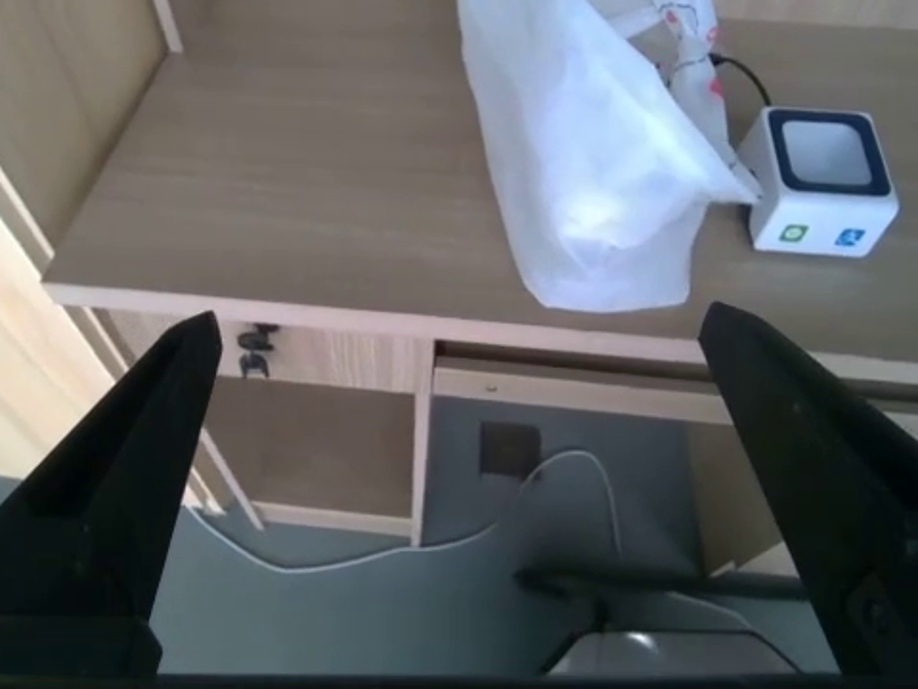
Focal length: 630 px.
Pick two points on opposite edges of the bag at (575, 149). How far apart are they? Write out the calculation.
True size: about 18.8 cm
Opposite edges: (489, 170), (724, 115)
Apparent size = sqrt((724 - 489)^2 + (170 - 115)^2) = 241 px
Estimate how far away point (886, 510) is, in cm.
8.1
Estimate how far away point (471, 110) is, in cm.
63.8
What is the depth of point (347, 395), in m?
1.129
